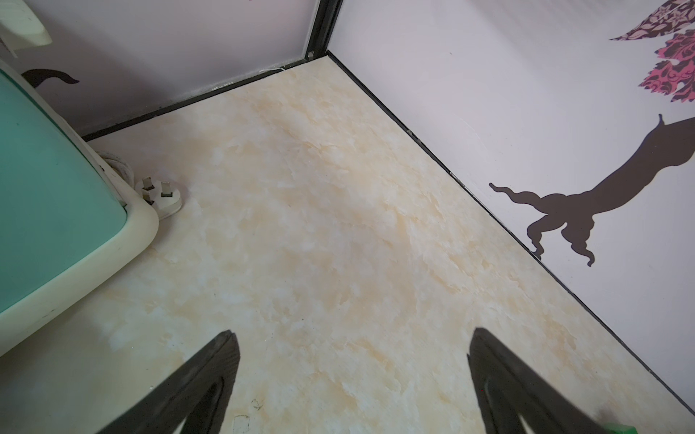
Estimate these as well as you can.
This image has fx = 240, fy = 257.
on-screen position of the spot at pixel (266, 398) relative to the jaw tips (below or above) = Below.
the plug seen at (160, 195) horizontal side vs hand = Left.
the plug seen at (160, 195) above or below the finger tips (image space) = Above.
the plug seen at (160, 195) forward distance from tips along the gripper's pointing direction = 0.154 metres.
